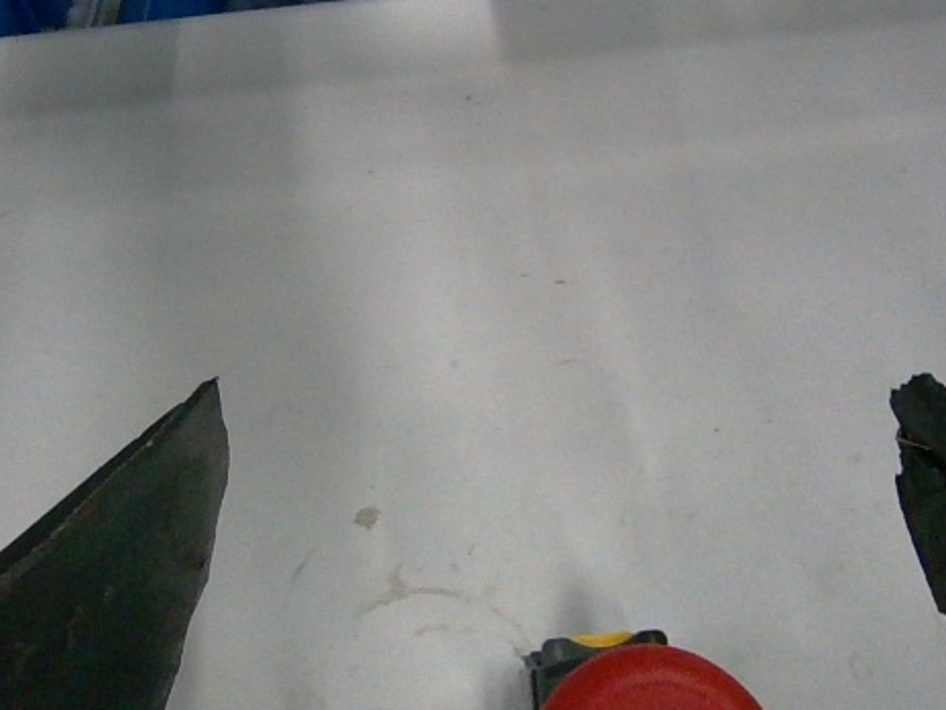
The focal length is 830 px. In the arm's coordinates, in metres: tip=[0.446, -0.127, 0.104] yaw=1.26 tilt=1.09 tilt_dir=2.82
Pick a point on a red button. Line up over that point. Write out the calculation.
Red button: pixel (641, 678)
Spot straight below the gripper: (533, 592)
Offset right in the picture ≈ 0.012 m
Offset up in the picture ≈ -0.024 m
Picture right, in the arm's axes = (cos(yaw), sin(yaw)) = (cos(1.26), sin(1.26)) = (0.306, 0.952)
Picture up, in the arm's axes = (-sin(yaw), cos(yaw)) = (-0.952, 0.306)
Move = offset right · picture right + offset up · picture up = 0.012 · (0.306, 0.952) + (-0.024) · (-0.952, 0.306) = (0.027, 0.004) m
Target = tip + move = (0.446, -0.127) + (0.027, 0.004) = (0.473, -0.123) m
Length of the move = √(0.027² + 0.004²) = 0.027 m
Lined up before moving (within 0.02 m)? 0.027 ≥ 0.02, so no
